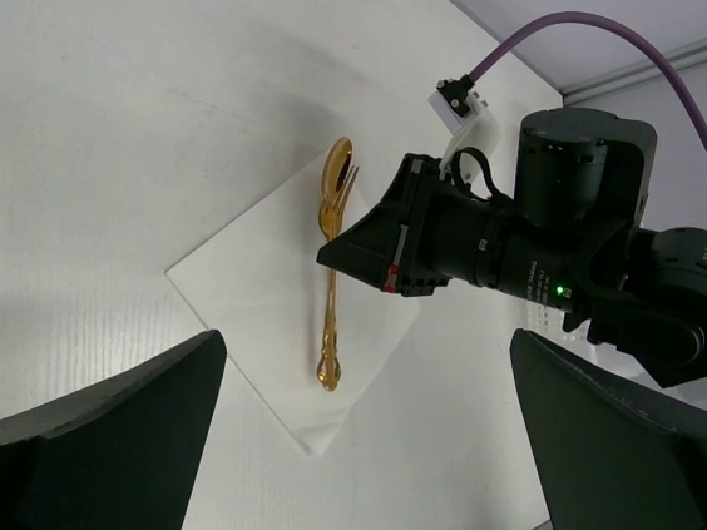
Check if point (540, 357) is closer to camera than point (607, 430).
no
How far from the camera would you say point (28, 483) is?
roughly 65 millimeters
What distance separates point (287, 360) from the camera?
roughly 400 millimeters
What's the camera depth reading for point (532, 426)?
roughly 127 millimeters
